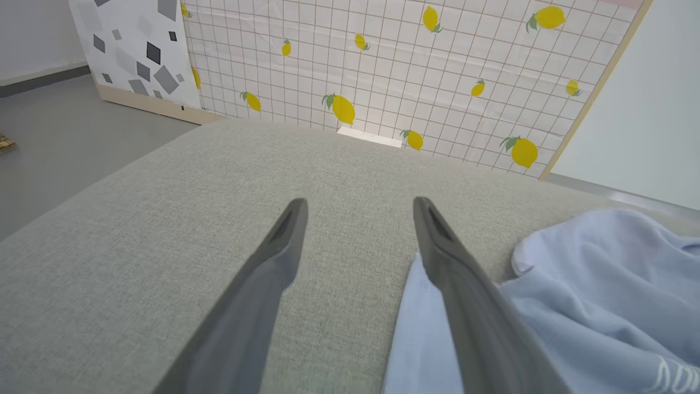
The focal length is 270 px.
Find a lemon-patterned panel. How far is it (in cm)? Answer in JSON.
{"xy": [410, 71], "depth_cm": 77.6}
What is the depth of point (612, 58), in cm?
63.5
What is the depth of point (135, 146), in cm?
93.7
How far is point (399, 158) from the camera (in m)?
0.363
